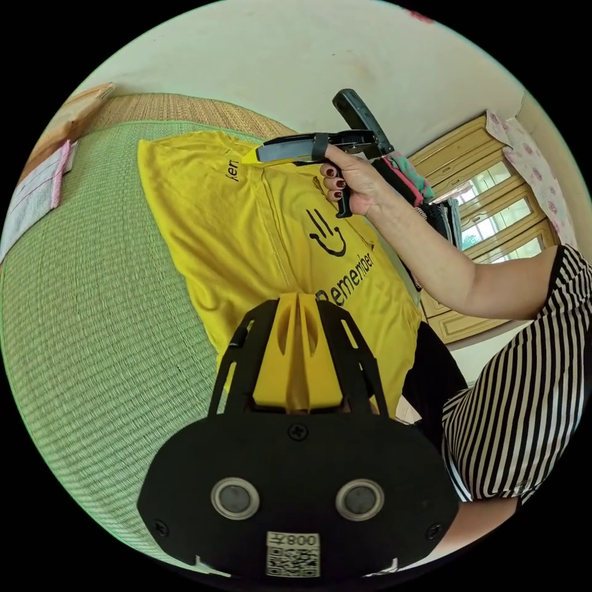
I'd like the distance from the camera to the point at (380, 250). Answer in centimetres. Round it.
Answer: about 50 cm
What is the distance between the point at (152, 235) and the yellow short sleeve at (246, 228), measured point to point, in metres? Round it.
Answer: about 0.10 m
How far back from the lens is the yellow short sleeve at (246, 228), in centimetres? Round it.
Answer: about 19 cm
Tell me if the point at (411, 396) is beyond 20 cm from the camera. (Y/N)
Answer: Y
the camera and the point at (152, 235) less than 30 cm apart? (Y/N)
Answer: Y
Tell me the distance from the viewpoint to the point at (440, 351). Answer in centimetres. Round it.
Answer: about 42 cm
